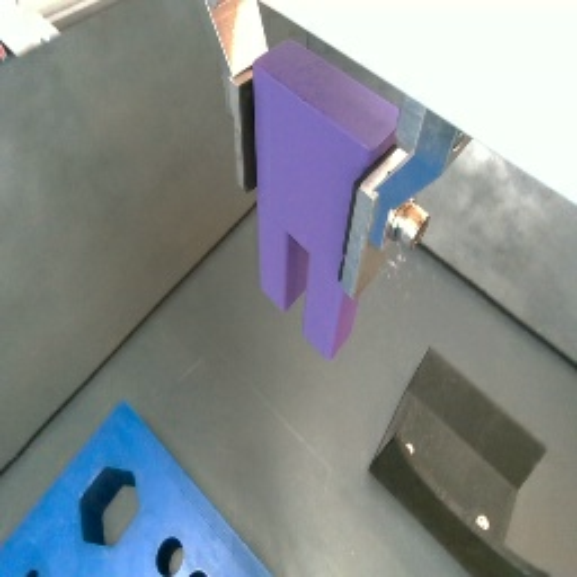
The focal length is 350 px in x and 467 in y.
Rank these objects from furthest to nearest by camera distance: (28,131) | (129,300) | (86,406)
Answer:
1. (129,300)
2. (86,406)
3. (28,131)

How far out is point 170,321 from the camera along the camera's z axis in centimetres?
38.5

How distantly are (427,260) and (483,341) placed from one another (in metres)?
0.10

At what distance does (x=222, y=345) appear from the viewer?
14.85 inches

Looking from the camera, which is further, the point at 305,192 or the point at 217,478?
the point at 217,478

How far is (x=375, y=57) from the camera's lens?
0.262ft

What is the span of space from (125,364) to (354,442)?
23.9cm

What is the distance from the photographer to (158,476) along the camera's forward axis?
0.27 m

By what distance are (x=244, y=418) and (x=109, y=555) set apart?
0.456 feet

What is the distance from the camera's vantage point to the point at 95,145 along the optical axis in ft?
1.11

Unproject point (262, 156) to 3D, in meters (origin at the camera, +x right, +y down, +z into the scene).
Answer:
(-0.008, -0.043, 0.150)

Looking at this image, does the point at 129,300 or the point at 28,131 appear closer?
the point at 28,131

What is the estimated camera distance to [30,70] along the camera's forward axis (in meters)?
0.30

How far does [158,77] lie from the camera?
1.221 feet

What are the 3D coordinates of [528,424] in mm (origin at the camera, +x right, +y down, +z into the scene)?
(258, 105, 365)

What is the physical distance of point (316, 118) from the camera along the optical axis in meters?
0.12

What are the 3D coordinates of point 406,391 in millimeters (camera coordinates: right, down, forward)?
(129, 78, 363)

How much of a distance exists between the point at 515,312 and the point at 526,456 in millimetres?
141

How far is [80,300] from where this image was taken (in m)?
0.34

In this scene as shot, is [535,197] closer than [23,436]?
No

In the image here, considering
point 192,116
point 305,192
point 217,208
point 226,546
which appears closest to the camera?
point 305,192

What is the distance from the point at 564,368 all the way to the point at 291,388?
314 mm

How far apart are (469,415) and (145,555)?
0.30 metres
